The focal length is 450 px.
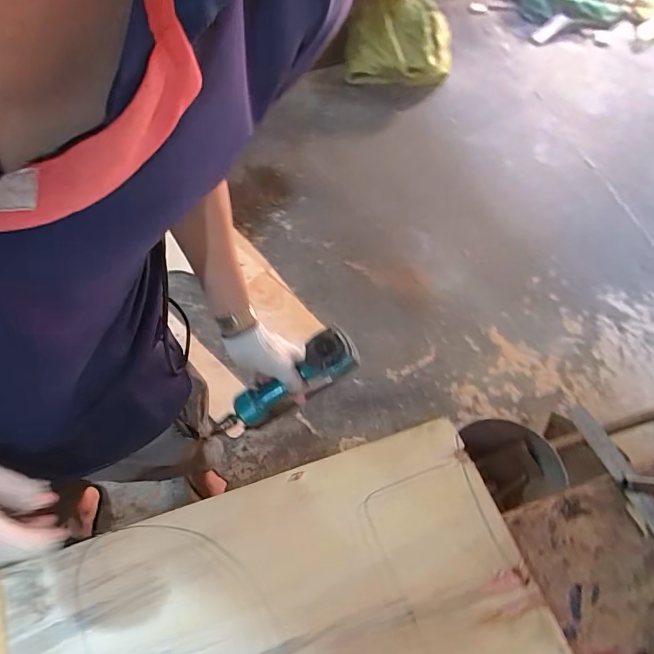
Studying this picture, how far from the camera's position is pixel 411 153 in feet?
6.439

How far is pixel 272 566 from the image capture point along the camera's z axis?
1.542 ft

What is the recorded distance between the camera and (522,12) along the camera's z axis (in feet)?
7.275

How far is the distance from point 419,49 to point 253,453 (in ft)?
5.261

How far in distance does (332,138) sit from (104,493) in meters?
1.500

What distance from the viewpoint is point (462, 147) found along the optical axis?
197.8cm

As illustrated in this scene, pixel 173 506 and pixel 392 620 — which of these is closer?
pixel 392 620

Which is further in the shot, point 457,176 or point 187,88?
point 457,176

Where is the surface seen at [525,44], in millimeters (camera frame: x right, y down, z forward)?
(760, -1093, 2105)

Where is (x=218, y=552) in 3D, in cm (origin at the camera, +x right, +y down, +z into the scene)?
(-12.5, 26.0, 46.6)

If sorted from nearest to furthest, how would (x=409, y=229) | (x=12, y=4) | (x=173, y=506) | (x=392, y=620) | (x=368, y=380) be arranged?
(x=12, y=4)
(x=392, y=620)
(x=173, y=506)
(x=368, y=380)
(x=409, y=229)

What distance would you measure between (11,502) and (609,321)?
173.3 centimetres

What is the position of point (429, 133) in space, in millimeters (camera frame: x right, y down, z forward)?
(383, -742, 1992)

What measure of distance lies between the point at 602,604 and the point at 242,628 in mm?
402

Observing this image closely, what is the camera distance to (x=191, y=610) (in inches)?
16.94

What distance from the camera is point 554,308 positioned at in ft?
5.289

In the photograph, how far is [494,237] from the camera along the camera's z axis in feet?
5.903

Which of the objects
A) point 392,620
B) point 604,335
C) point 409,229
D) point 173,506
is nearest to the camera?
point 392,620

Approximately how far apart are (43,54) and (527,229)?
185.6 centimetres

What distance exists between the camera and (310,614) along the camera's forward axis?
44.6 centimetres

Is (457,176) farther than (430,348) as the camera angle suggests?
Yes

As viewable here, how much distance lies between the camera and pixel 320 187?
1767 millimetres

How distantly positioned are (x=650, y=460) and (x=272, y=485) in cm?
49.4
